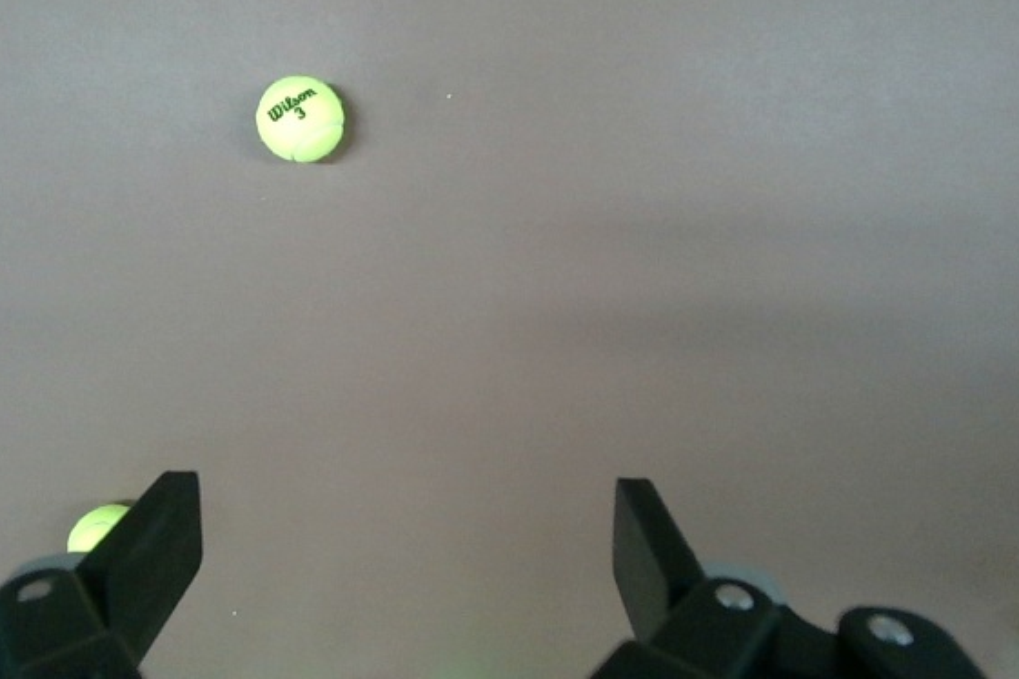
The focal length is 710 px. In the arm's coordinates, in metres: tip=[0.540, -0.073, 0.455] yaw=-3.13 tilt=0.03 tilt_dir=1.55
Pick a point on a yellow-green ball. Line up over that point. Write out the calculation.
Yellow-green ball: pixel (298, 111)
Where the gripper would land: (441, 258)
Gap right in the image ~ -0.108 m
Gap up in the image ~ 0.125 m
Image right, in the arm's axes = (cos(yaw), sin(yaw)) = (cos(-3.13), sin(-3.13)) = (-1.000, -0.012)
Image up, in the arm's axes = (-sin(yaw), cos(yaw)) = (0.012, -1.000)
Move = gap right * image right + gap up * image up = -0.108 * (-1.000, -0.012) + 0.125 * (0.012, -1.000) = (0.110, -0.124) m
New position = tip + move = (0.540, -0.073) + (0.110, -0.124) = (0.650, -0.197) m
Length of the move = sqrt(0.110**2 + (-0.124)**2) = 0.166 m
Lined up already (within 0.02 m)? 0.166 >= 0.02, so no
